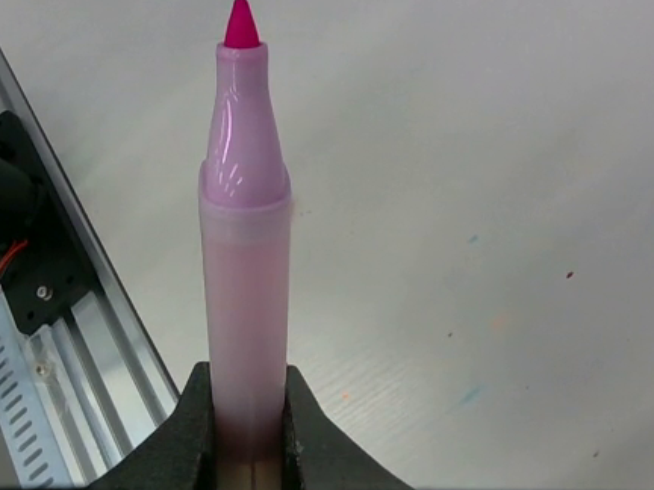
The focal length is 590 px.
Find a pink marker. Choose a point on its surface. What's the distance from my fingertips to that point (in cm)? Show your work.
Where the fingertips would meet: pixel (252, 382), depth ≈ 14.9 cm
Pink marker: pixel (244, 183), depth ≈ 8.4 cm
Forward = object depth - fingertip depth = 8.4 - 14.9 = -6.5 cm
Right of the fingertips ≈ 0.0 cm
Down from the fingertips ≈ -3.7 cm
Total distance = √(forward² + right² + down²) = √((-6.5)² + 0.0² + (-3.7)²) = 7.5 cm
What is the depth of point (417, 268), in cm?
31.3
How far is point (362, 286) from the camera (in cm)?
32.4
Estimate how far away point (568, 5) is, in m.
0.314
